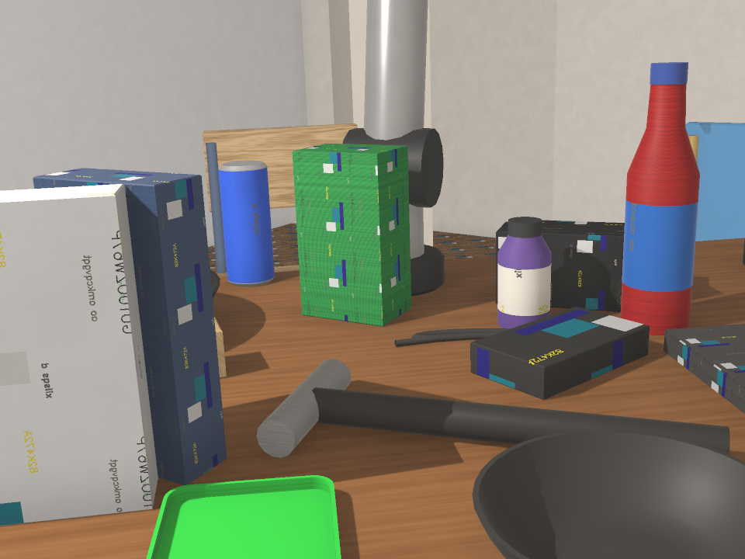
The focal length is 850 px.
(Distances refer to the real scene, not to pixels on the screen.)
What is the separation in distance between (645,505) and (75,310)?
324mm

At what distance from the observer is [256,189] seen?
0.912m

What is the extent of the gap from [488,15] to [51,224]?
423.5cm

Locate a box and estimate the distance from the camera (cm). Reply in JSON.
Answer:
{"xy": [559, 351], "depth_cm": 64.1}

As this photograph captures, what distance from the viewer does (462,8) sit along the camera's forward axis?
4461 millimetres

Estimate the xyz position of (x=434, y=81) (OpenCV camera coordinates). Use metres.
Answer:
(0.344, -1.092, 4.659)

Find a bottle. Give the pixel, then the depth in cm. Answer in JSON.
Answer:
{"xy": [661, 210], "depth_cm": 71.4}

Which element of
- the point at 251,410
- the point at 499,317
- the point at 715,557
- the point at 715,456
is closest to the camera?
the point at 715,557

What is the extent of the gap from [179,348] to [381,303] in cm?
31.3

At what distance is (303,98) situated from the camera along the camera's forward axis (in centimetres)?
519.2

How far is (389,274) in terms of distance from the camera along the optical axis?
2.600 ft

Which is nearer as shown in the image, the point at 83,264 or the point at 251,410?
the point at 83,264

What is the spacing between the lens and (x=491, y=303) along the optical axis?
2.789 ft

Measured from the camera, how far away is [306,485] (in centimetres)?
50.0

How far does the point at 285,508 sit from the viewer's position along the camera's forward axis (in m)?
0.481

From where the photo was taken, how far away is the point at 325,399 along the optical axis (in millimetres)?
579

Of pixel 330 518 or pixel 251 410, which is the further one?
pixel 251 410

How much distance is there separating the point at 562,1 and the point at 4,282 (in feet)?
13.444

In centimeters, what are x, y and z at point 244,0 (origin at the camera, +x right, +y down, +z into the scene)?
(-70.7, -154.5, 468.7)
